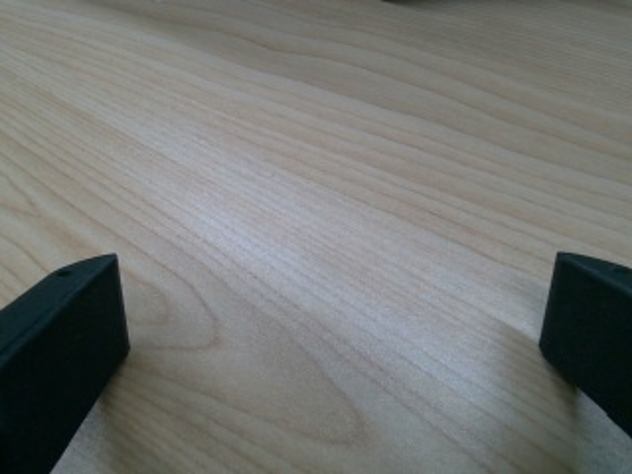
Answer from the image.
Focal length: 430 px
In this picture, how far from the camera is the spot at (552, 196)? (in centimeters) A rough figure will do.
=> 13 centimeters.
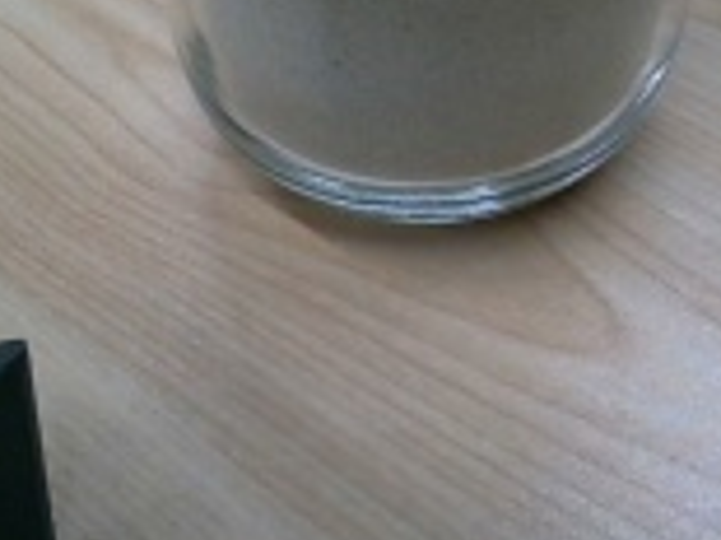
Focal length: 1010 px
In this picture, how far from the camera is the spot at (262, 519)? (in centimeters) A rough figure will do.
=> 10 centimeters.
